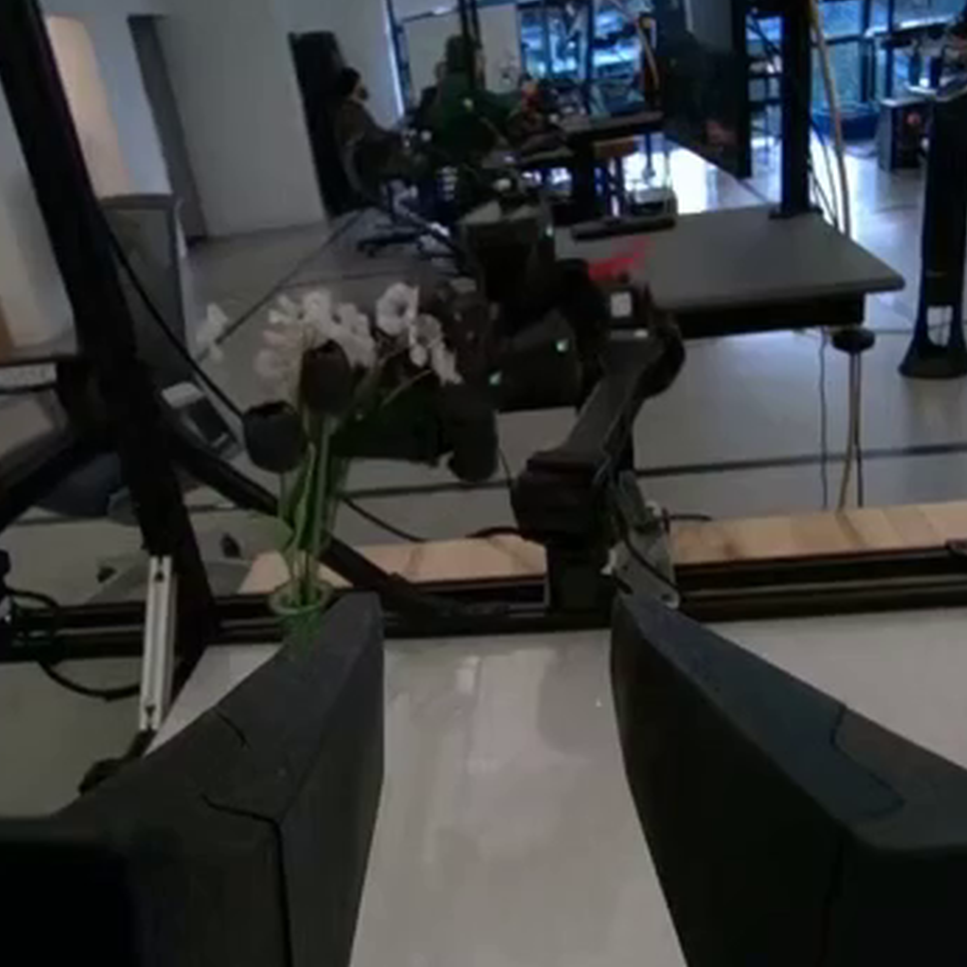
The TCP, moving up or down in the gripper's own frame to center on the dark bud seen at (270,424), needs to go 100 mm down.
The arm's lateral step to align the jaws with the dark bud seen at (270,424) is 96 mm left.
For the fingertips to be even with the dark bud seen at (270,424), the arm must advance 404 mm.
